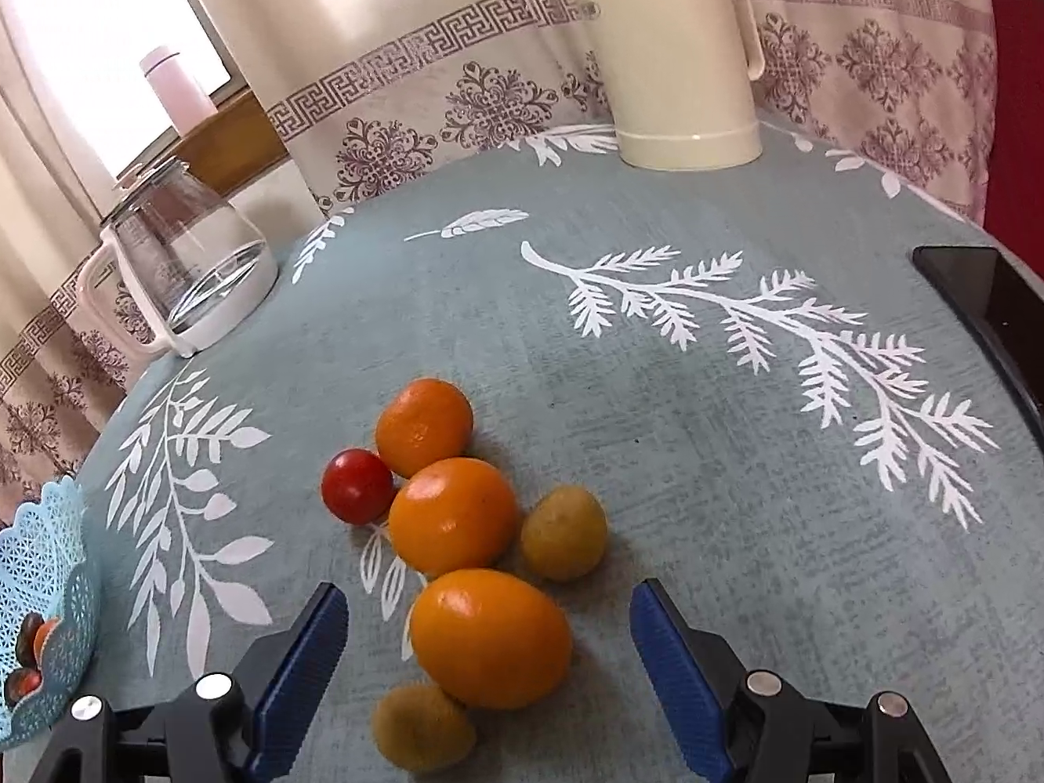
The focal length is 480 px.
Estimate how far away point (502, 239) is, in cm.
29.7
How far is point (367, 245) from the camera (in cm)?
39.0
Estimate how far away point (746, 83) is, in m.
0.244
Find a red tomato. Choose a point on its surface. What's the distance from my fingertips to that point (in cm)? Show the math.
Where the fingertips would meet: at (493, 593), depth ≈ 12.9 cm
Red tomato: at (357, 486), depth ≈ 17.9 cm
Forward = object depth − fingertip depth = 17.9 − 12.9 = 5.0 cm
Right of the fingertips ≈ -5.1 cm
Down from the fingertips ≈ -2.7 cm
Straight-line distance = √(forward² + right² + down²) = √(5.0² + (-5.1)² + (-2.7)²) = 7.6 cm
